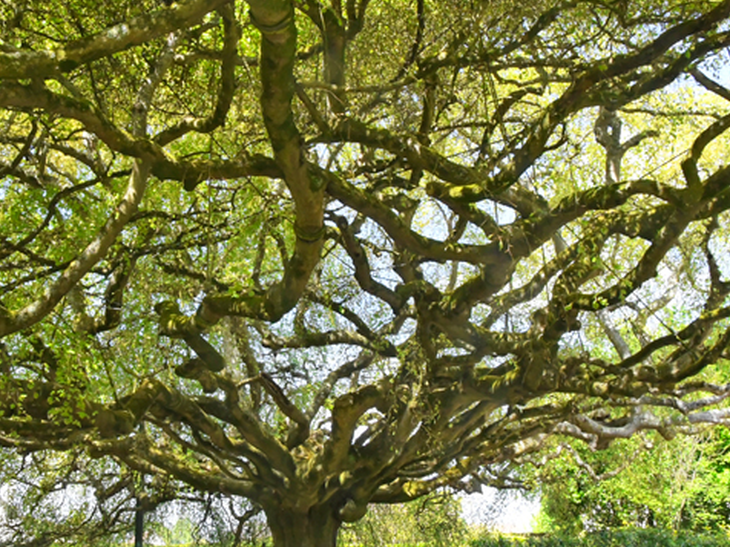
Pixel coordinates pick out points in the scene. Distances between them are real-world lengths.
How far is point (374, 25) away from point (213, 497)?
10.4 m

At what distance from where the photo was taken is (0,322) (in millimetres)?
6331

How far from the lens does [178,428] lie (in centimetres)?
1079

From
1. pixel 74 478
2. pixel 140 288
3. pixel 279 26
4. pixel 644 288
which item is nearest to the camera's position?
pixel 279 26

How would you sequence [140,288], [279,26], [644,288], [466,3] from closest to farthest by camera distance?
[279,26], [466,3], [140,288], [644,288]

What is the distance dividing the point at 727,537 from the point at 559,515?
5.62 metres

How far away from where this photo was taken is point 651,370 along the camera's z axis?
30.6ft

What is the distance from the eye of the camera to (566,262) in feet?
25.3

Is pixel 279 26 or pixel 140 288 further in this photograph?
pixel 140 288

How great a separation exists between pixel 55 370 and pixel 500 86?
691 cm

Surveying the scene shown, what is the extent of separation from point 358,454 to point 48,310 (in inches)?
223

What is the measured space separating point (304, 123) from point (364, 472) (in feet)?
18.4

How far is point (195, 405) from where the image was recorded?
9680 mm

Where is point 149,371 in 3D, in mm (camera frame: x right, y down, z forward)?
(-2732, 1243, 9733)

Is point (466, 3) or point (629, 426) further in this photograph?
point (629, 426)

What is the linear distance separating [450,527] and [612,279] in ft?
23.9

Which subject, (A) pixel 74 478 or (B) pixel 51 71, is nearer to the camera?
(B) pixel 51 71

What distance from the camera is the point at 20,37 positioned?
7.29 m

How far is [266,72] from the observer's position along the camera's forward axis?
4445 mm

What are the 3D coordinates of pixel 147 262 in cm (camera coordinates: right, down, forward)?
(-260, -13, 921)

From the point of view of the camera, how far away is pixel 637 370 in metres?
9.48

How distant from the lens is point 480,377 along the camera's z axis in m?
9.06

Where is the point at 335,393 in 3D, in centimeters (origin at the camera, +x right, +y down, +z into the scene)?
(-50, 197, 1287)
